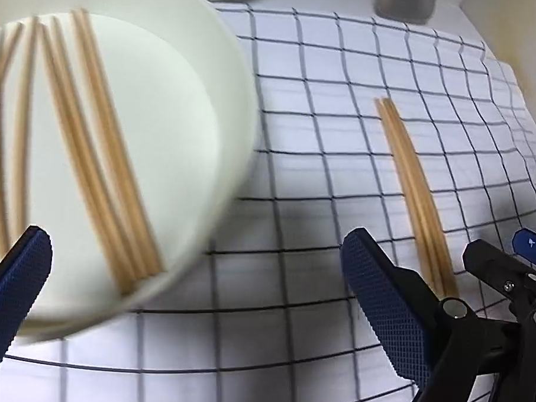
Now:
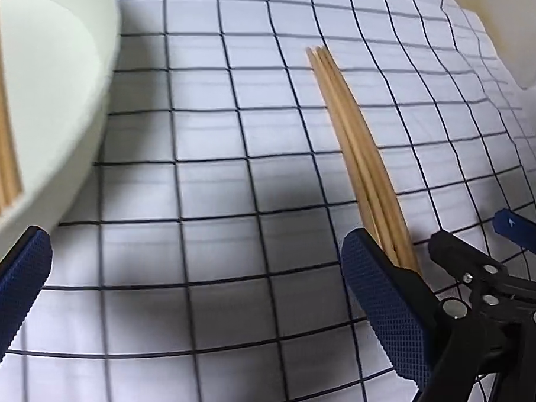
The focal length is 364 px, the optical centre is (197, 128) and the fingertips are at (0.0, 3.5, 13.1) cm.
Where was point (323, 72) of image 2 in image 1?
[389, 122]
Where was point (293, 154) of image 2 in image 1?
[367, 195]
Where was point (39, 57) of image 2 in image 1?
[146, 88]
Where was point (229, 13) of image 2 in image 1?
[311, 60]
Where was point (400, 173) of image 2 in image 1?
[446, 214]
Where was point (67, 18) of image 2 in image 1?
[168, 51]
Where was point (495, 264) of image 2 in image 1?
out of view
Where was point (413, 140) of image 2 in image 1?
[457, 185]
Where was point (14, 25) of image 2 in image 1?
[112, 50]
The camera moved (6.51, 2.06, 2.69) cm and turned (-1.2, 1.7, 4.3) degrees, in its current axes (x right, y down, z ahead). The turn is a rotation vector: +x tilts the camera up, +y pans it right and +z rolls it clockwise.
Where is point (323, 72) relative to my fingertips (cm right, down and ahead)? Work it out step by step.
Same point in image 1: (389, 122)
Lens distortion: too large to triangulate
Depth by eye ≈ 28.4 cm
Right of the camera ≈ 10.4 cm
Down from the camera ≈ -4.6 cm
Offset = (right, down, depth) - fingertips = (10.4, -4.6, 28.4) - (0.0, 3.5, 13.1) = (10.4, -8.1, 15.3) cm
Between the fingers? no
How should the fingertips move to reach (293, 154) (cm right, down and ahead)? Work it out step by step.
Same point in image 1: (367, 195)
Lens distortion: too large to triangulate
Depth by eye ≈ 24.3 cm
Right of the camera ≈ 6.6 cm
Down from the camera ≈ 1.8 cm
Offset = (right, down, depth) - fingertips = (6.6, 1.8, 24.3) - (0.0, 3.5, 13.1) = (6.6, -1.7, 11.2) cm
Between the fingers? no
